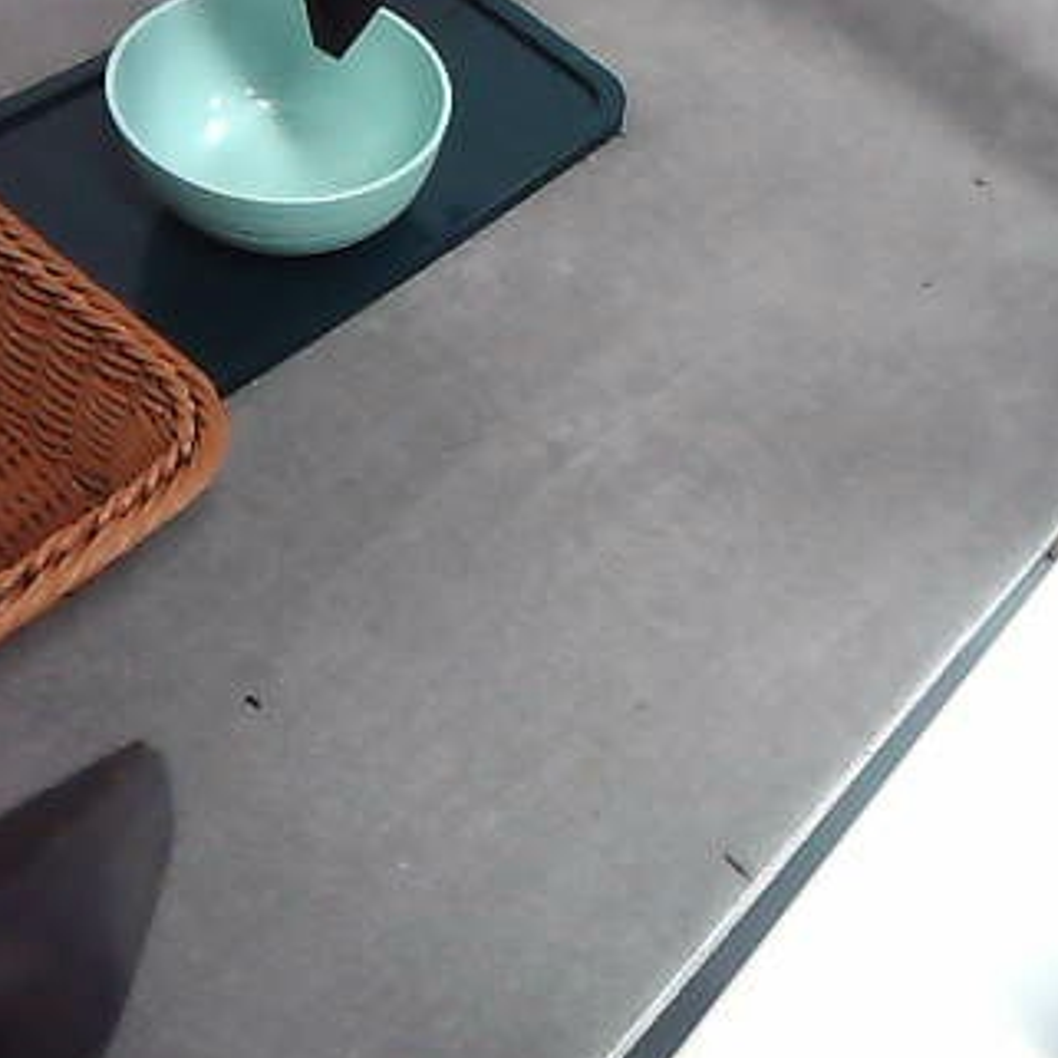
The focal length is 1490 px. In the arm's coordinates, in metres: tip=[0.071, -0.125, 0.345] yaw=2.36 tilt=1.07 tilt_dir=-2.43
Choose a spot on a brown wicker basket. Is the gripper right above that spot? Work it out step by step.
Brown wicker basket: pixel (18, 400)
Going straight down, the gripper lands: below the picture
Offset right in the picture: about -0.196 m
Offset up in the picture: about 0.267 m
Picture right, in the arm's axes = (cos(yaw), sin(yaw)) = (cos(2.36), sin(2.36)) = (-0.710, 0.704)
Picture up, in the arm's axes = (-sin(yaw), cos(yaw)) = (-0.704, -0.710)
Move = offset right * picture right + offset up * picture up = -0.196 * (-0.710, 0.704) + 0.267 * (-0.704, -0.710) = (-0.049, -0.328) m
Goal = tip + move = (0.071, -0.125) + (-0.049, -0.328) = (0.022, -0.453) m
Distance to move = sqrt((-0.049)^2 + (-0.328)^2) = 0.332 m
Lined up (within 0.02 m)? 0.332 >= 0.02, so no
